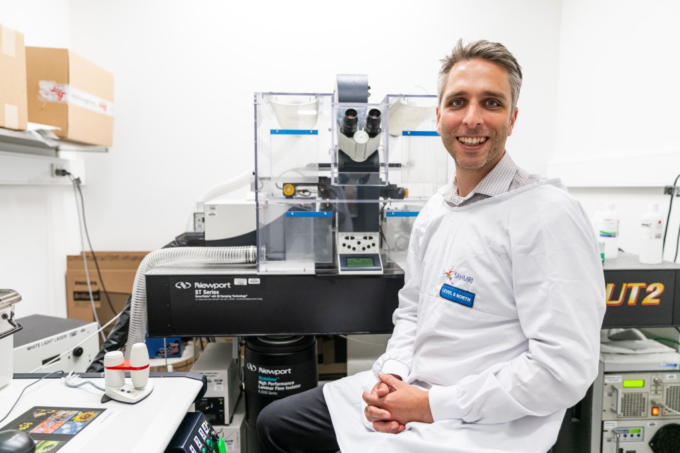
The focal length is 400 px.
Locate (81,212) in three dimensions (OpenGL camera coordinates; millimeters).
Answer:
(-1621, 90, -2482)

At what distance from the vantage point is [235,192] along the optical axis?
254 centimetres

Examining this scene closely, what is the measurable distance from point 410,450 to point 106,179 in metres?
2.41

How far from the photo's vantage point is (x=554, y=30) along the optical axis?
2.64 meters

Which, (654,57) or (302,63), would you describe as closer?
(654,57)

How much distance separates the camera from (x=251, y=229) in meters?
1.59

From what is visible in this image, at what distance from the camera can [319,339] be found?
2.11m

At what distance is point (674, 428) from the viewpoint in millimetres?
1427

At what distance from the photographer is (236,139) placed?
2.53m

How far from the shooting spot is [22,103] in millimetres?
1532

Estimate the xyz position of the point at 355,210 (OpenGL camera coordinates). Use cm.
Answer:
(6, 6, -150)

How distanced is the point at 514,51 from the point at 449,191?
1.98 metres

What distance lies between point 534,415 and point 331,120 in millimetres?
1090

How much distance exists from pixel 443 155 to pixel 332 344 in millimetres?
1129

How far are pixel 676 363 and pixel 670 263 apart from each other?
0.37 metres

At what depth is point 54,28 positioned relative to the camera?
2279 mm

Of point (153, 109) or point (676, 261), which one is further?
point (153, 109)

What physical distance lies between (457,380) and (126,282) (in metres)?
2.08

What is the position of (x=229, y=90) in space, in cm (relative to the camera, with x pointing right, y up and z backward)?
(-70, 86, -251)

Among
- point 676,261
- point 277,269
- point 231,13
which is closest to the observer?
point 277,269

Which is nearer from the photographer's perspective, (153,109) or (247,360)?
(247,360)

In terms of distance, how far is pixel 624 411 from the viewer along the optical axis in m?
1.43

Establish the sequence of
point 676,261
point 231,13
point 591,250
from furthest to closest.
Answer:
point 231,13 > point 676,261 > point 591,250
